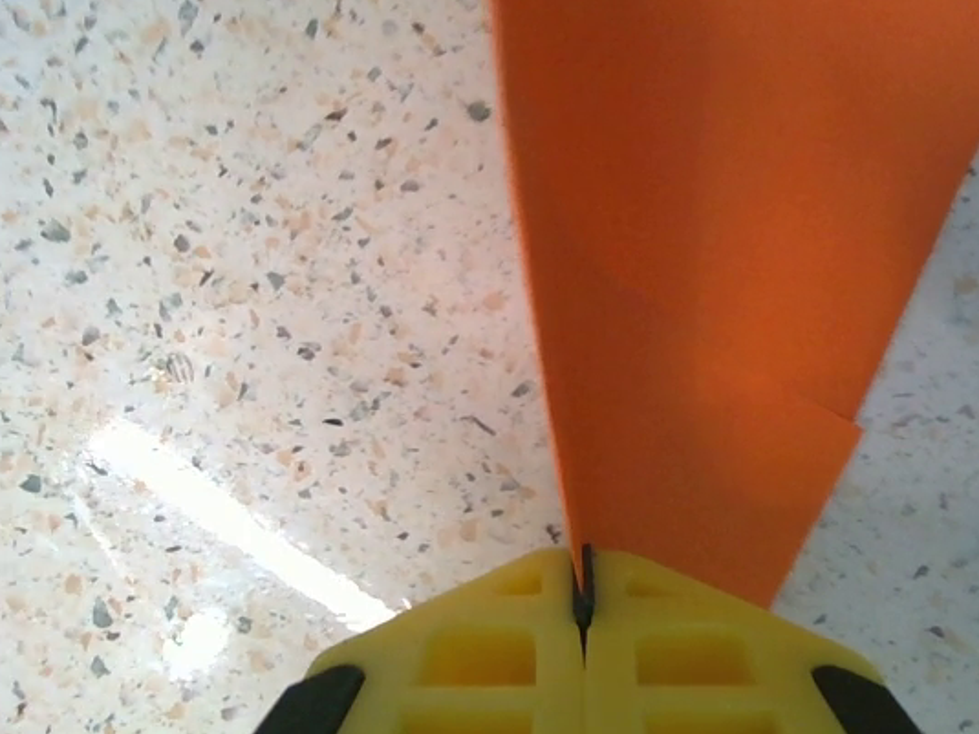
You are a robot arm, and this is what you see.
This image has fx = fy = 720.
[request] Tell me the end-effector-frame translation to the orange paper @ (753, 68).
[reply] right by 2.6 cm, up by 5.8 cm, forward by 5.1 cm
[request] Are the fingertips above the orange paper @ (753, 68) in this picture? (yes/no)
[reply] no
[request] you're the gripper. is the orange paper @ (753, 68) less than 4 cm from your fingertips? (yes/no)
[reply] no
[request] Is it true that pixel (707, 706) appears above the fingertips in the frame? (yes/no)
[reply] no
